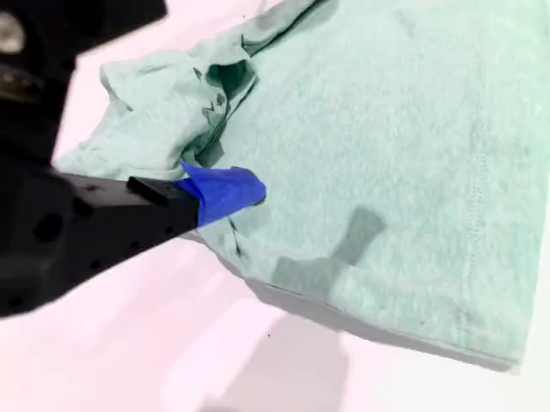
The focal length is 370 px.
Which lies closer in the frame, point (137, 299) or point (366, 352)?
point (366, 352)

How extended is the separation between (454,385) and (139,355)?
130mm

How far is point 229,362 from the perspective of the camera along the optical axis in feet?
0.485

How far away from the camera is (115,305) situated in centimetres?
19.0

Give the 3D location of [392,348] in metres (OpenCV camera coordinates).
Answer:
(0.033, 0.055, 0.125)

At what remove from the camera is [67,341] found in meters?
0.193

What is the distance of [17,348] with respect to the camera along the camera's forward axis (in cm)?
20.7

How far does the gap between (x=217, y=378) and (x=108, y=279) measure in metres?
0.094

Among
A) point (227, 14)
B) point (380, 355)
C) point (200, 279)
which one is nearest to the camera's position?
point (380, 355)

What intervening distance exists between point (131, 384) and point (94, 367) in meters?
0.026

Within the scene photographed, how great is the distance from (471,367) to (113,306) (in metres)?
0.163

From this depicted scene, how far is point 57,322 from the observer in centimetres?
20.3

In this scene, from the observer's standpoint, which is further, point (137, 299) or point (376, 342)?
point (137, 299)

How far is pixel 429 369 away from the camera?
0.386ft

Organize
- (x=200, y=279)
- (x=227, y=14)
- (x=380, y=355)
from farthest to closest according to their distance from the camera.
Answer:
(x=227, y=14), (x=200, y=279), (x=380, y=355)

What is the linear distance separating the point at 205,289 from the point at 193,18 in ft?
0.854

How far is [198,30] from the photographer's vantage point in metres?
0.302

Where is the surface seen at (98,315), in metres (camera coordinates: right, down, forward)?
(-0.100, 0.066, 0.192)

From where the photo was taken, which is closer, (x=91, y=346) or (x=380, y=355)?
(x=380, y=355)

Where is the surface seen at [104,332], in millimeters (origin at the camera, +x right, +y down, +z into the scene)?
(-93, 72, 185)

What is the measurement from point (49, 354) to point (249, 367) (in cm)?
12.0

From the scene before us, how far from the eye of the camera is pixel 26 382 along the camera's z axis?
7.54 inches

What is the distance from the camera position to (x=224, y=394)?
0.143 metres
